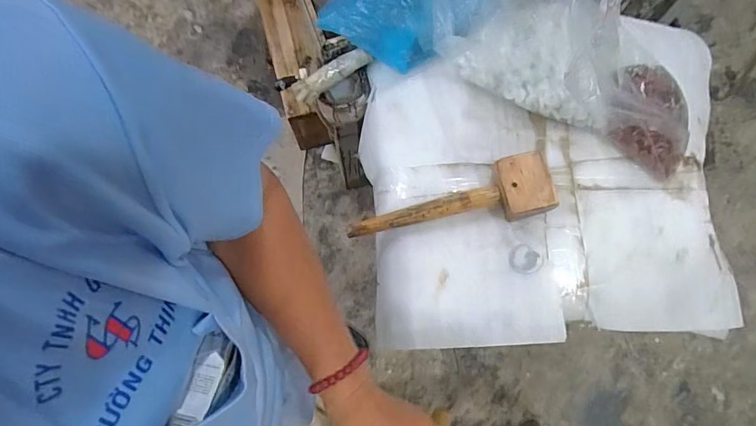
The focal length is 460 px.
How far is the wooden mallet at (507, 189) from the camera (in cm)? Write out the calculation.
Endpoints: (346, 236), (551, 177)
True size: about 28.9 cm
Size in the image = sqrt((551 - 346)^2 + (236 - 177)^2) = 213 px
Depth = focal length * true size / size in the image = 460 * 28.9 / 213 = 62.4 cm
